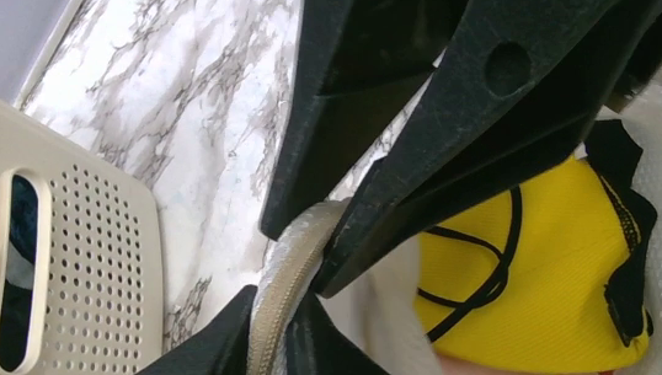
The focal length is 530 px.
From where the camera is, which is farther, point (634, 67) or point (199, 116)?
point (199, 116)

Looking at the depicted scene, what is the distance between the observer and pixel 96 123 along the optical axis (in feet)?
1.695

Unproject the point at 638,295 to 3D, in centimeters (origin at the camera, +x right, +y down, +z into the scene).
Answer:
(12.3, 4.4, 21.8)

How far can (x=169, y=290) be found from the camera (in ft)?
1.372

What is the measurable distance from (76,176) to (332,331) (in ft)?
1.013

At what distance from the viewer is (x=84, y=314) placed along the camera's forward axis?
0.321 m

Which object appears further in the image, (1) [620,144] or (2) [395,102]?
(1) [620,144]

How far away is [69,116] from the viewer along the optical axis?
21.14 inches

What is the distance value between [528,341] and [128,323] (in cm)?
26.5

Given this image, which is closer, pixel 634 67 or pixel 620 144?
pixel 634 67

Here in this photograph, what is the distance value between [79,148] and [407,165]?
1.090 feet

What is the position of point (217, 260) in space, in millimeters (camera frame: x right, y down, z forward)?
(-90, 57, 411)

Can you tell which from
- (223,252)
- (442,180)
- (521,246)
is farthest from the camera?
(223,252)

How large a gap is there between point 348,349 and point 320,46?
0.205ft

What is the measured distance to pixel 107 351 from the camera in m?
0.336

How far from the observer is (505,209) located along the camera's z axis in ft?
0.900

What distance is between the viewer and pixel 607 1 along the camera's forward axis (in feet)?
0.259

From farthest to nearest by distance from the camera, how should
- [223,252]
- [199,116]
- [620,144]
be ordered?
[199,116] > [223,252] > [620,144]

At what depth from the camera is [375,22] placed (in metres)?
0.113

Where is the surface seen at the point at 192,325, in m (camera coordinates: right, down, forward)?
(-0.107, 0.106, 0.399)

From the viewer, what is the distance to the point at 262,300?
0.394ft

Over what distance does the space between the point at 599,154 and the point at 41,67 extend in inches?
22.62

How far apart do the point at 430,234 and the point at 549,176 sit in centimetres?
6.5
